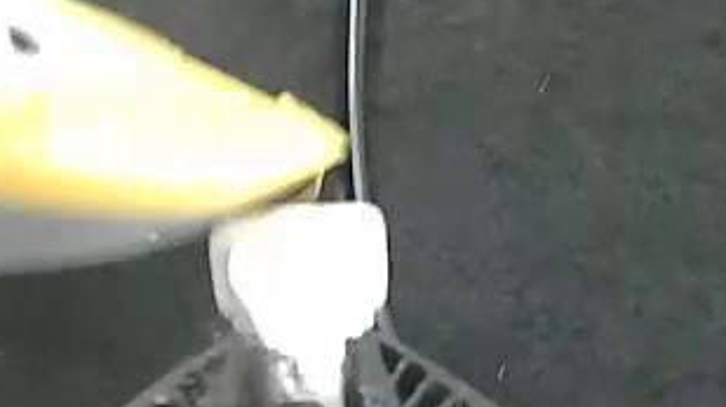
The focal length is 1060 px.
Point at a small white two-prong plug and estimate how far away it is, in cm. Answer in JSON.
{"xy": [304, 276], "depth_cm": 13.2}
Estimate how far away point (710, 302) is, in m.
0.24
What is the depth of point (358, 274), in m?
0.13
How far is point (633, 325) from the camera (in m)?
0.23
